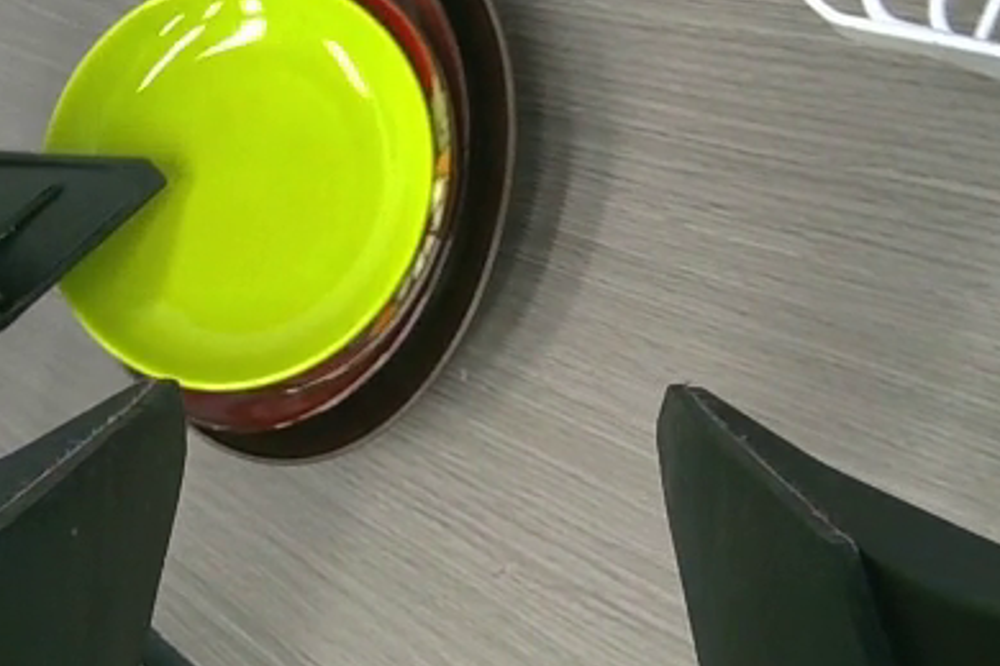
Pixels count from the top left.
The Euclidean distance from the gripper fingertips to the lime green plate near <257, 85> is 0.248 m.
